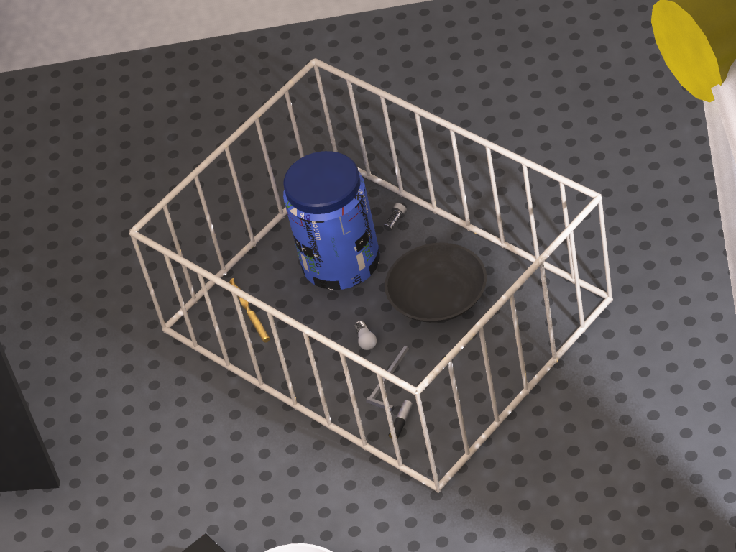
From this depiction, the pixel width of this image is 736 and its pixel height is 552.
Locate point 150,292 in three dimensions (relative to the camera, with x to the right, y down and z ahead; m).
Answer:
(-0.227, 0.018, 2.374)

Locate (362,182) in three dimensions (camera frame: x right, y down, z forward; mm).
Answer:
(-6, -98, 2362)

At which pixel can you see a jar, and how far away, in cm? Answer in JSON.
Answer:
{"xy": [330, 220], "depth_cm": 233.7}

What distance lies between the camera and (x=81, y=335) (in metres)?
2.439

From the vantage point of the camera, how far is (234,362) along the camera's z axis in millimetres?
2381

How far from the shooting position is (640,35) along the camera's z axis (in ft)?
8.567

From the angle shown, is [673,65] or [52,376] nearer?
[673,65]

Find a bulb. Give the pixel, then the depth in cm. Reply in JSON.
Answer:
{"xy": [365, 336], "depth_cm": 235.3}

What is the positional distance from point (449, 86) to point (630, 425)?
53.5 centimetres

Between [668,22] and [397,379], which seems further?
[397,379]

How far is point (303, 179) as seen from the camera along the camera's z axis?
2.352 m

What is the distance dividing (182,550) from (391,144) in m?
0.504

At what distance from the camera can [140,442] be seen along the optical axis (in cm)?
233.0

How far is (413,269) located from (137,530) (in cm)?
41.2

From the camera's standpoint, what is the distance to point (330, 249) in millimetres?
2370

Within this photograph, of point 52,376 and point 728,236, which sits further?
point 52,376

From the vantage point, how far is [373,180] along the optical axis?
251.6 centimetres

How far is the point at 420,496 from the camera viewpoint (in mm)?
2233

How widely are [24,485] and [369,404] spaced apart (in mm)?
364
